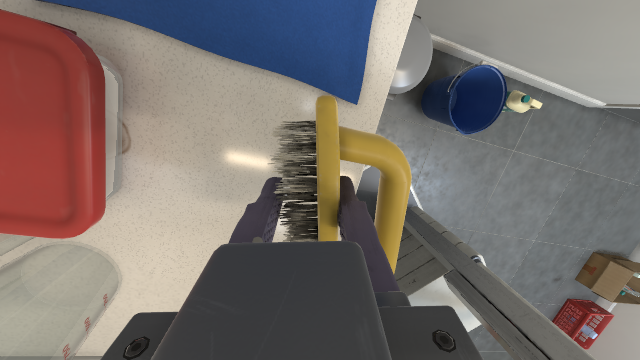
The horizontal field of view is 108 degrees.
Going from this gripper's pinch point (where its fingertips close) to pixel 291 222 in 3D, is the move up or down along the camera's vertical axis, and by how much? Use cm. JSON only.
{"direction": "down", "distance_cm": 2.5}

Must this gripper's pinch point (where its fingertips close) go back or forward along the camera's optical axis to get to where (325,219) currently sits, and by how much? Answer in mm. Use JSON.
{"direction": "back", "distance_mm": 38}

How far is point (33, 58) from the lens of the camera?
16.3cm

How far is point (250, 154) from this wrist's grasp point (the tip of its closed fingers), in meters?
0.133

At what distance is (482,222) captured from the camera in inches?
62.79

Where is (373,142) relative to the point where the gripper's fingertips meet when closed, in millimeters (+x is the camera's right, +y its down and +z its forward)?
(38, -26, -36)

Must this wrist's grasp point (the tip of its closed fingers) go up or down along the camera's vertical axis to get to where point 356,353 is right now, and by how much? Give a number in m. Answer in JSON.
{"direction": "down", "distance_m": 0.017}

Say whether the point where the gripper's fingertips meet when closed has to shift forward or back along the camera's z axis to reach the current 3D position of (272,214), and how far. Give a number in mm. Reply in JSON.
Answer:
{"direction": "back", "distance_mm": 44}

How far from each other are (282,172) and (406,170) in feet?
0.237

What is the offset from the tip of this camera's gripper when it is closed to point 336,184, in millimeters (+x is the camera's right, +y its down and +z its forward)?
(16, -3, -48)

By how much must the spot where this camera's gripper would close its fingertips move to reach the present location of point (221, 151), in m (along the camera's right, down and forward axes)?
(-0.104, -0.038, 0.099)

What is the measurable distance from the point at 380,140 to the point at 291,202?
0.069 meters

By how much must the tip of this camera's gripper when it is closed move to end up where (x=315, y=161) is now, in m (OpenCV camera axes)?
(0.005, -0.016, -0.028)

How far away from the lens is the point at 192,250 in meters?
0.301

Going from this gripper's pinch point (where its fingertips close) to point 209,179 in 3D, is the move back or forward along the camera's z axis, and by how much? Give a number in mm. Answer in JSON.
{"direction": "forward", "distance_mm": 107}

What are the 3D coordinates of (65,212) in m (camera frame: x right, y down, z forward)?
(-0.217, 0.028, 0.200)

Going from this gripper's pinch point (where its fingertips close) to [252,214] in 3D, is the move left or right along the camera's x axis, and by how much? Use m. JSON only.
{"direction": "left", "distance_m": 0.026}

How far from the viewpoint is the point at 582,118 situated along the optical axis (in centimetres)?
146.0

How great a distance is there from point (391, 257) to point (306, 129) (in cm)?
10.9

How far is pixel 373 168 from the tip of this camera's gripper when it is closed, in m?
0.939
